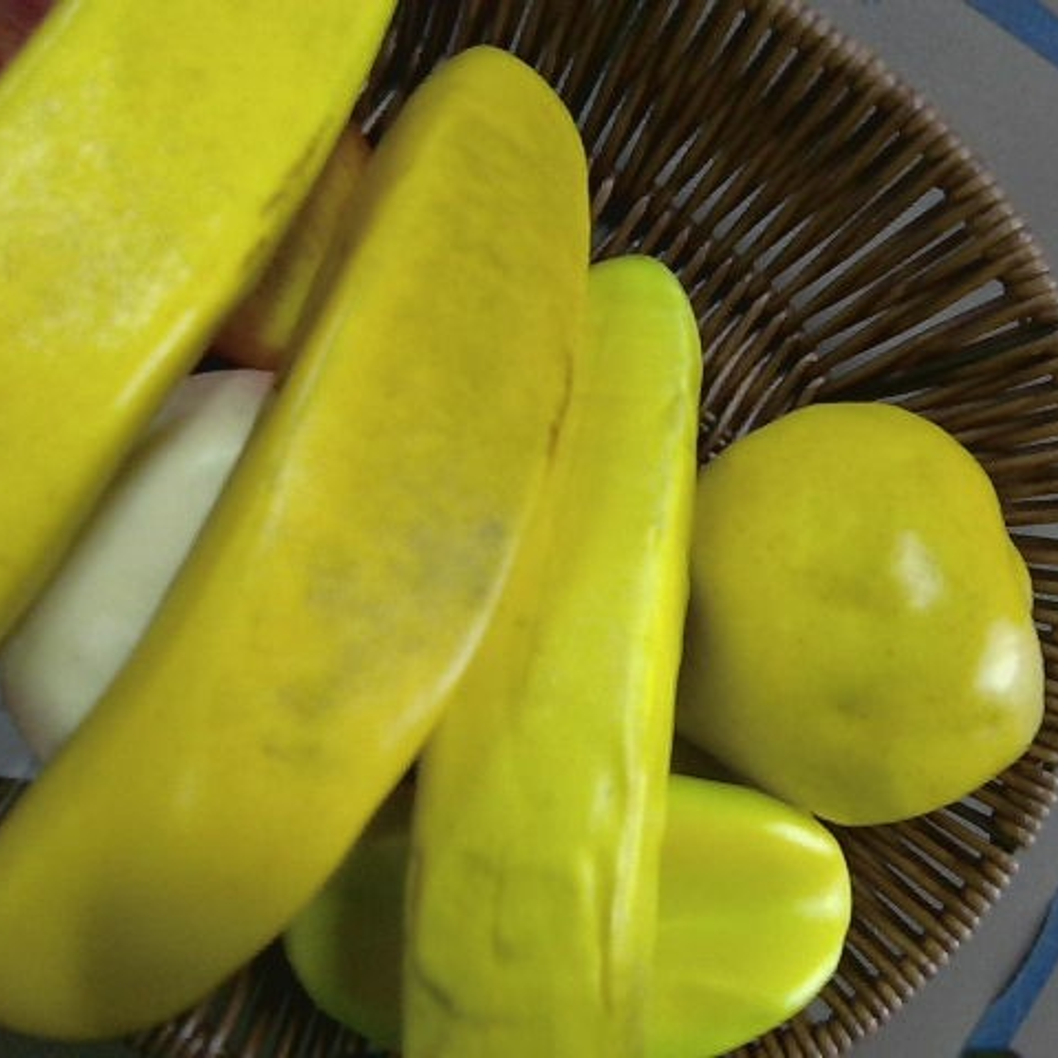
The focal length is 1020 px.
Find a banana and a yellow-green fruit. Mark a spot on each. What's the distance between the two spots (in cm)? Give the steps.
Banana: at (111, 199), depth ~ 12.4 cm
Yellow-green fruit: at (865, 671), depth ~ 16.0 cm
Difference across the image ~ 11.9 cm
Depth difference = 16.0 - 12.4 = 3.6 cm
Total distance = sqrt(difference across the image**2 + depth difference**2) = sqrt(11.9**2 + 3.6**2) = 12.4 cm
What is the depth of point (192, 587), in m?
0.12
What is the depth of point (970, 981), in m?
0.25
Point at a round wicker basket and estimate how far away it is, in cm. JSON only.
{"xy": [854, 263], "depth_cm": 21.9}
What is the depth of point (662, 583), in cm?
14.3
